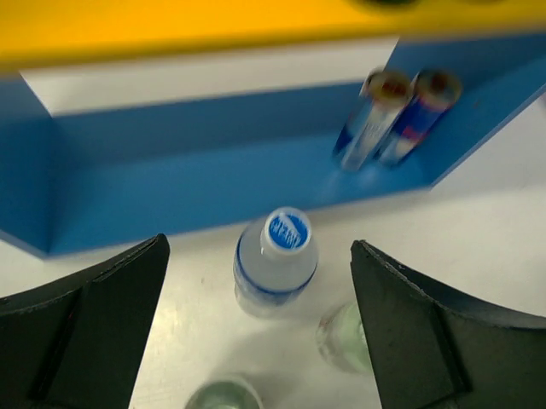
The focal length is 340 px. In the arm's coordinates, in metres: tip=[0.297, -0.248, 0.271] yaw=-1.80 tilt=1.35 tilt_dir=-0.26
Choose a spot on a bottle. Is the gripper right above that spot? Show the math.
Bottle: at (275, 262)
Spot straight below the gripper: (234, 322)
Gap right in the picture ~ 0.018 m
Gap up in the picture ~ 0.015 m
Picture right, in the arm's axes = (cos(yaw), sin(yaw)) = (cos(-1.80), sin(-1.80)) = (-0.227, -0.974)
Picture up, in the arm's axes = (-sin(yaw), cos(yaw)) = (0.974, -0.227)
Move = gap right * picture right + gap up * picture up = 0.018 * (-0.227, -0.974) + 0.015 * (0.974, -0.227) = (0.011, -0.021) m
New position = tip + move = (0.297, -0.248) + (0.011, -0.021) = (0.308, -0.269) m
Length of the move = sqrt(0.011**2 + (-0.021)**2) = 0.024 m
Lined up (within 0.02 m)? 0.024 >= 0.02, so no
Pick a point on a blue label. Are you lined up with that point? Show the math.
Blue label: at (288, 232)
Spot straight below the gripper: (234, 322)
Gap right in the picture ~ 0.023 m
Gap up in the picture ~ 0.028 m
Picture right, in the arm's axes = (cos(yaw), sin(yaw)) = (cos(-1.80), sin(-1.80)) = (-0.227, -0.974)
Picture up, in the arm's axes = (-sin(yaw), cos(yaw)) = (0.974, -0.227)
Move = gap right * picture right + gap up * picture up = 0.023 * (-0.227, -0.974) + 0.028 * (0.974, -0.227) = (0.022, -0.029) m
New position = tip + move = (0.297, -0.248) + (0.022, -0.029) = (0.319, -0.277) m
Length of the move = sqrt(0.022**2 + (-0.029)**2) = 0.036 m
Lined up (within 0.02 m)? 0.036 >= 0.02, so no
